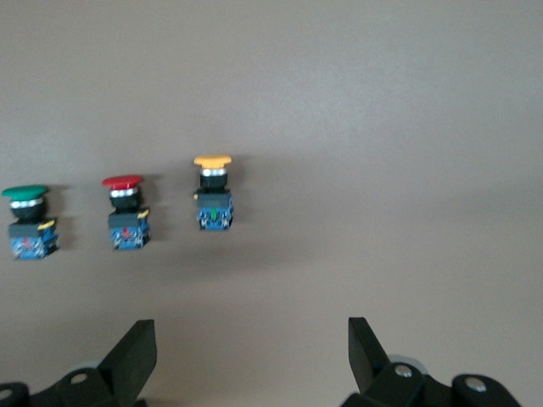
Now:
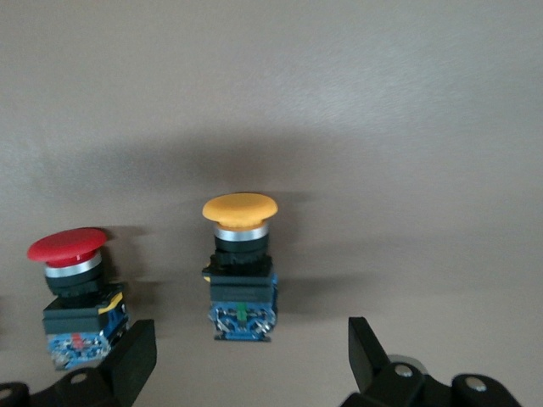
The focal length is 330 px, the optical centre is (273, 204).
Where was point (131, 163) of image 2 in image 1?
[154, 138]
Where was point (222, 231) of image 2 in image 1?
[204, 171]
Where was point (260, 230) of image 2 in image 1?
[223, 170]
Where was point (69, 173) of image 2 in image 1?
[120, 144]
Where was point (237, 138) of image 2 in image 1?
[211, 125]
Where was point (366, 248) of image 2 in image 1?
[281, 184]
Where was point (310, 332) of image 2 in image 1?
[252, 233]
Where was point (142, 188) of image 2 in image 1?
[160, 152]
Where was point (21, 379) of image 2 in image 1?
[84, 269]
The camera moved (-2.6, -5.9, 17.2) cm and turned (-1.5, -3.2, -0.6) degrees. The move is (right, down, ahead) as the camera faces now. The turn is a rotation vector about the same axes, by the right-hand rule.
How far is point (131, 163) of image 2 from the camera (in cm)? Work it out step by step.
In image 1: (154, 138)
Lens distortion: small
With the camera's turn undone = (154, 138) rotated by (1.5, 3.2, 0.6) degrees = (175, 129)
Shift in x = 175 − 131 = 44 px
Pixels from centre = 175 − 273 = -98 px
Depth = (focal length × move right − pixels from centre × move ahead) / shift = (330 × (-2.6) − (-98) × 17.2) / 44 = (-858 − (-1685.6)) / 44 = 827.6 / 44 = 18.8 cm
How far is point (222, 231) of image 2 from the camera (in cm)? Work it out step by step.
In image 1: (204, 171)
Lens distortion: small
With the camera's turn undone = (204, 171) rotated by (1.5, 3.2, 0.6) degrees = (223, 162)
Shift in y = 162 − 231 = -69 px
Pixels from centre = 162 − 204 = -42 px
Depth = (focal length × move down − pixels from centre × move ahead) / shift = (330 × (-5.9) − (-42) × 17.2) / (-69) = (-1947 − (-722.4)) / (-69) = -1224.6 / (-69) = 17.7 cm
